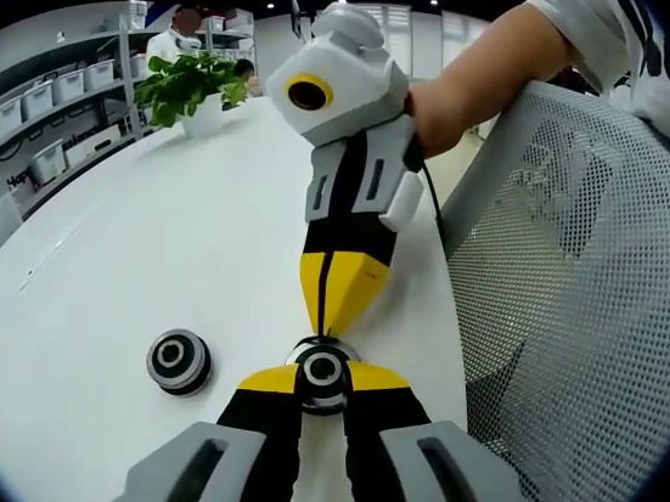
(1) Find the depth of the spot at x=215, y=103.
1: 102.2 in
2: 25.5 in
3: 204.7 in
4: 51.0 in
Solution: 2
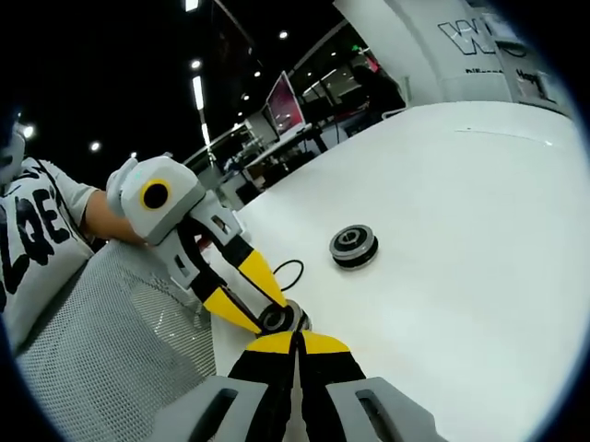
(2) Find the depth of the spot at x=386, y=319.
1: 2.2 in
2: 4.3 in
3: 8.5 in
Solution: 2
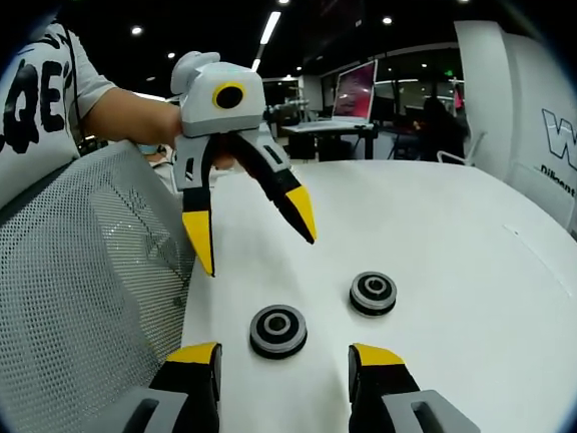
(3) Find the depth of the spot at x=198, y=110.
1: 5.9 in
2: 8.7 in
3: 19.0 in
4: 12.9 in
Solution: 1
